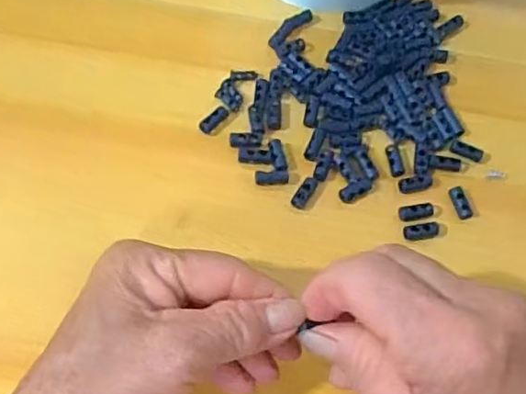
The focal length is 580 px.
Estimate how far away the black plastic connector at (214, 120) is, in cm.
32.9
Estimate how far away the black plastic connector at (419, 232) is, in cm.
31.4
